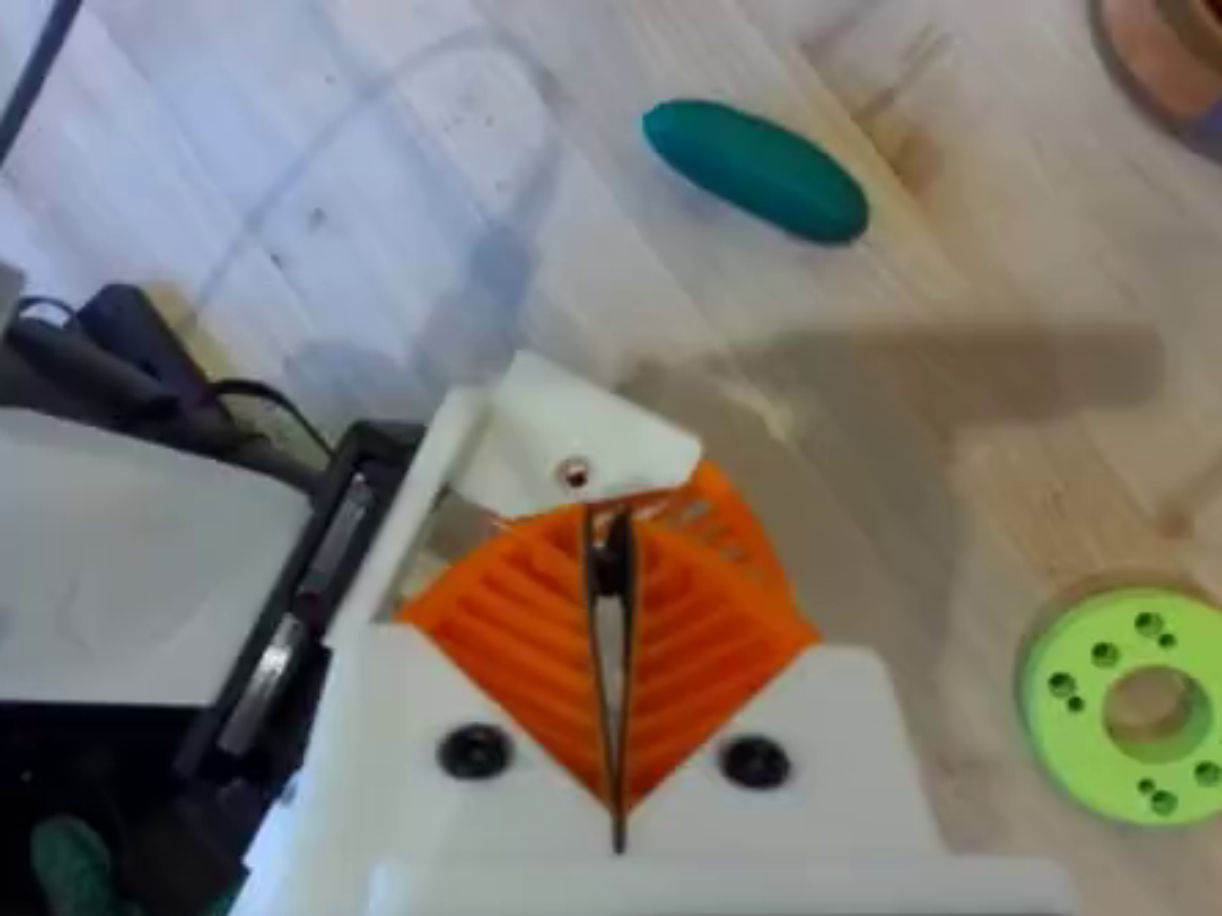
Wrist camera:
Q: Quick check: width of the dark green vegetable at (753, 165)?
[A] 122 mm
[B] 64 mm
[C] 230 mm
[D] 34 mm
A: D
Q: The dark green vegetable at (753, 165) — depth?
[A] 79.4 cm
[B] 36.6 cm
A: B
